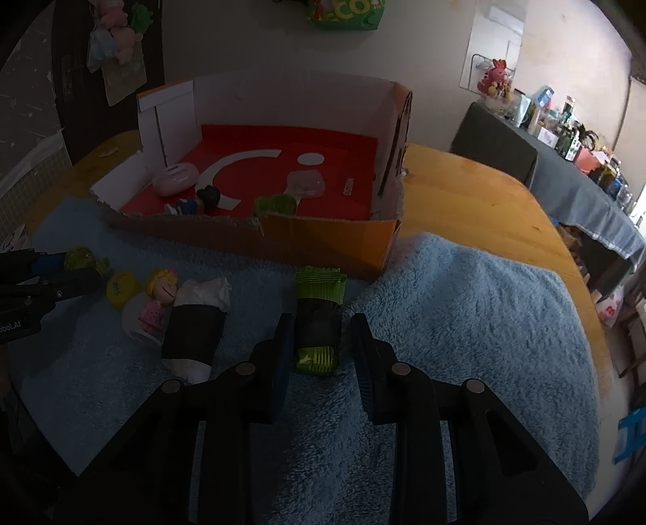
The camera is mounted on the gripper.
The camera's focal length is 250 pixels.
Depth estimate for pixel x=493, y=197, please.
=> Pixel x=493, y=197 sits about 255 millimetres away.
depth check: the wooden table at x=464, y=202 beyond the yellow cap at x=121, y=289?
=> Yes
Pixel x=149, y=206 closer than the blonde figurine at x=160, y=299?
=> No
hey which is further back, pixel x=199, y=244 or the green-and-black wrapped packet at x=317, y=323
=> Pixel x=199, y=244.
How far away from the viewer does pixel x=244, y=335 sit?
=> About 131 millimetres.
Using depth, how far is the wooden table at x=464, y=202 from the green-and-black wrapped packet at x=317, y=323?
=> That's roughly 226 millimetres.
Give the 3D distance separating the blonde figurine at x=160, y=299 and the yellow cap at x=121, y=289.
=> The distance is about 50 millimetres.
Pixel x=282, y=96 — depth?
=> 247 millimetres, roughly.
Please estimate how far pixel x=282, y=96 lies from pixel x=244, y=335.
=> ~263 millimetres
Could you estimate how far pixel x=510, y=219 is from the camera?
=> The depth is 229 millimetres.
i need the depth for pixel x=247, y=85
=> Around 239 millimetres.
